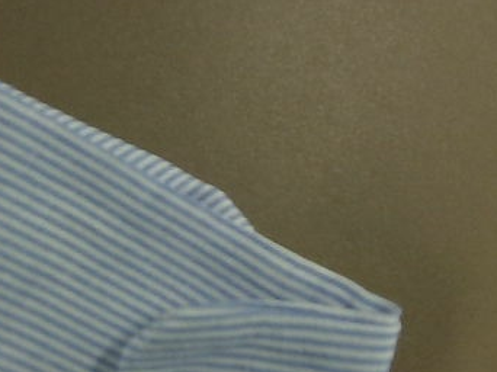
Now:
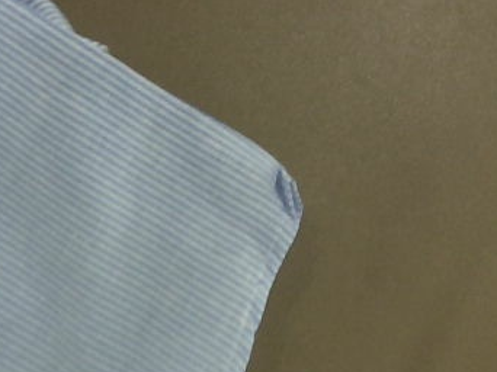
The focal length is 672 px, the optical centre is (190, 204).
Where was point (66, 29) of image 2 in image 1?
[260, 238]
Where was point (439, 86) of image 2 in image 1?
out of view
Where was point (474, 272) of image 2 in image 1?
out of view
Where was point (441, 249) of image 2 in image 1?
out of view
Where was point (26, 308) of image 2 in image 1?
out of view
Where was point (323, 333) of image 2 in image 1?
out of view
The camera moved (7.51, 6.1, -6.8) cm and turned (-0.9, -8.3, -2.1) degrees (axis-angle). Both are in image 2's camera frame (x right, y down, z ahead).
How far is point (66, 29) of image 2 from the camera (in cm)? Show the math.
Same point in image 1: (260, 238)
Lens distortion: small
Without the rotation = (260, 238) rotated by (0.9, 8.3, 2.1) degrees = (359, 233)
Parallax in x = 359 − 66 = 293 px
Pixels from centre = 359 − 190 = 169 px
Depth = (focal length × move right − pixels from centre × move ahead) / parallax = (672 × 7.51 − 169 × (-6.8)) / 293 = (5046.72 − (-1149.2)) / 293 = 6195.92 / 293 = 21.1 cm
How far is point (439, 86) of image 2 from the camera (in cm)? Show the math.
Same point in image 1: out of view, so can't triangulate
Estimated depth ≈ 23.3 cm
